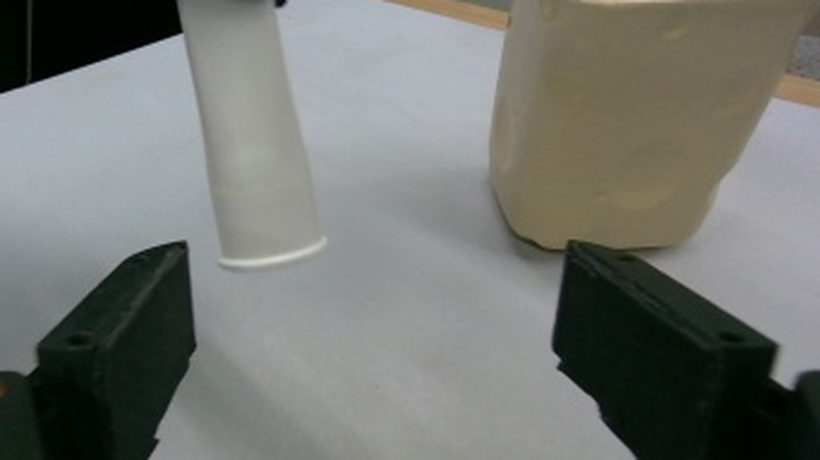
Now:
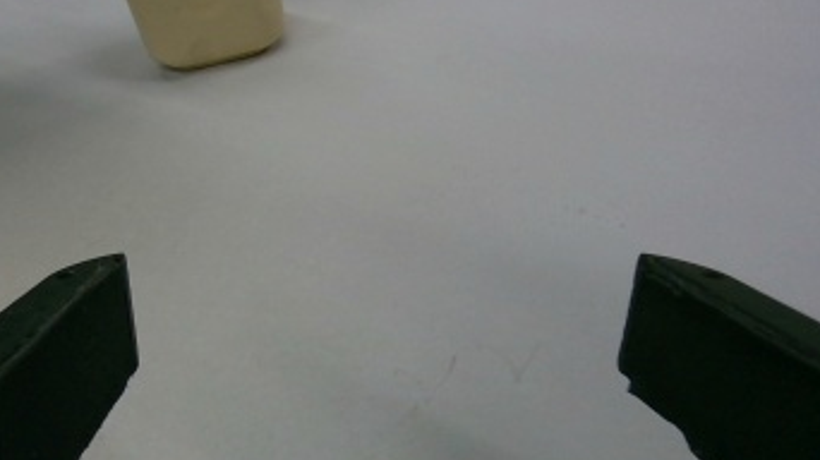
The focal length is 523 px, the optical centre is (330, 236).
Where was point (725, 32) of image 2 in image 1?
out of view
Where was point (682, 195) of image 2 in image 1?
out of view
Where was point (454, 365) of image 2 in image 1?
out of view
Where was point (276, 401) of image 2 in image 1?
out of view
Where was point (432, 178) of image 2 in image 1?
out of view
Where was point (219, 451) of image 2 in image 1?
out of view
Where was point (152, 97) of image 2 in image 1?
[515, 288]
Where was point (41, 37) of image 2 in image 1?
[325, 141]
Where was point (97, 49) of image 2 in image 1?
[404, 178]
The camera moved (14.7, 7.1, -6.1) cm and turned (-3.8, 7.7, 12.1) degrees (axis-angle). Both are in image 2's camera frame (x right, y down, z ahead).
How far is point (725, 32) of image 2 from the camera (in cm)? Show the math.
Match in image 1: out of view, so can't triangulate
Estimated depth ~ 26.0 cm
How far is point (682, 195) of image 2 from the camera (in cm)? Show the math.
Match in image 1: out of view, so can't triangulate
Estimated depth ~ 18.8 cm
